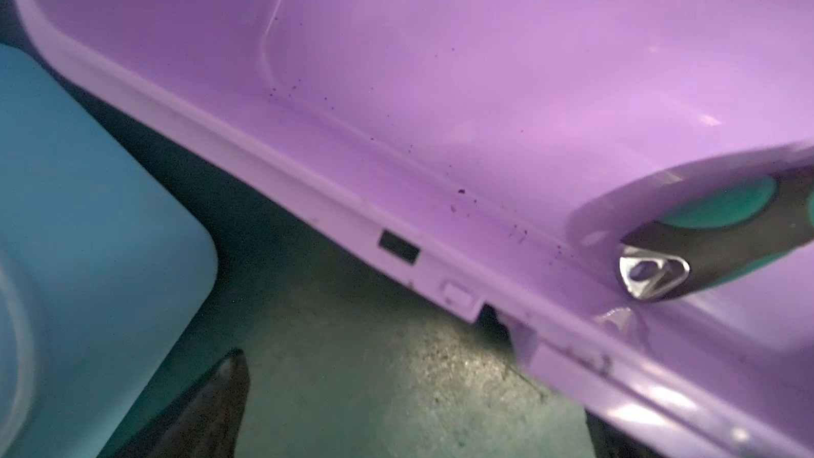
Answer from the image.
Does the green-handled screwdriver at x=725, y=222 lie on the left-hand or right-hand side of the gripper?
The green-handled screwdriver at x=725, y=222? right.
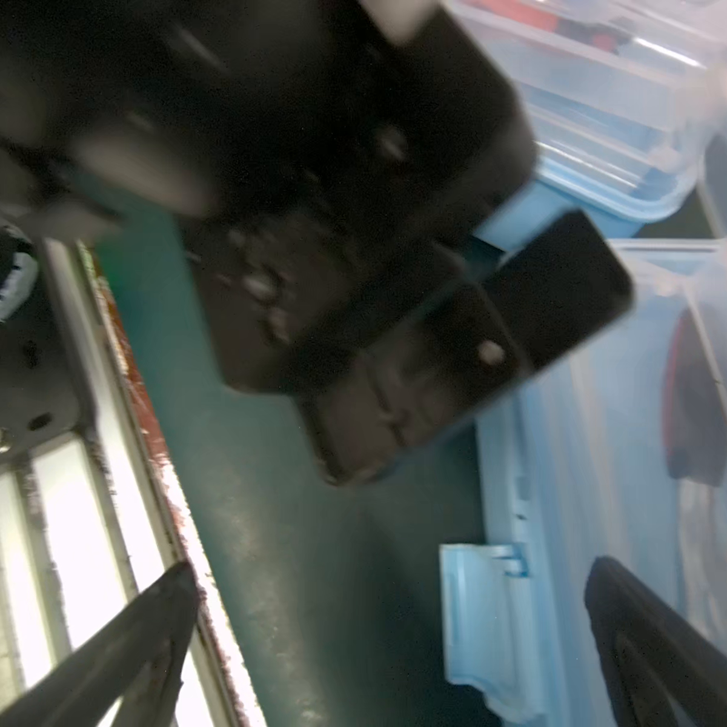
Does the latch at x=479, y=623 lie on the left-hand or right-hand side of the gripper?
The latch at x=479, y=623? right.
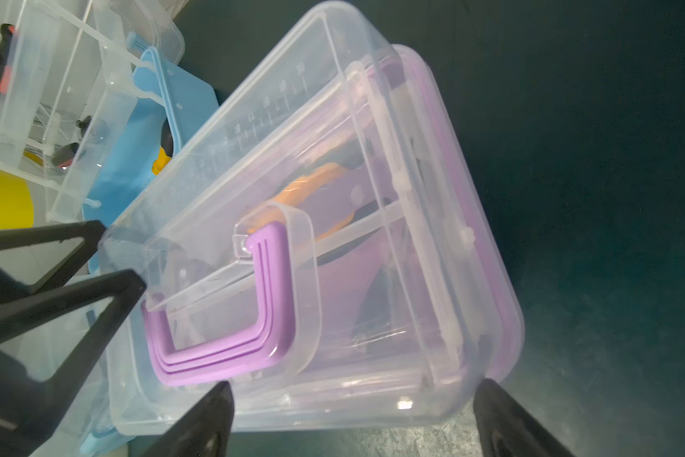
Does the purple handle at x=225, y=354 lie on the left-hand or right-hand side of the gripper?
The purple handle at x=225, y=354? left.
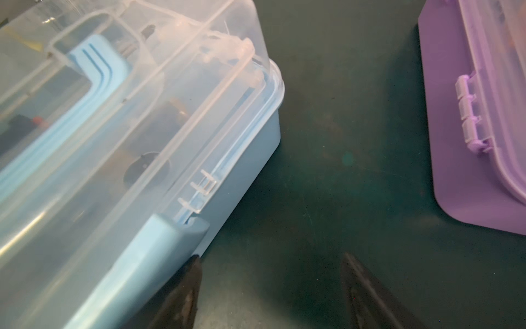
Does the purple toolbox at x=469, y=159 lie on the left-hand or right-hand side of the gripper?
The purple toolbox at x=469, y=159? right.
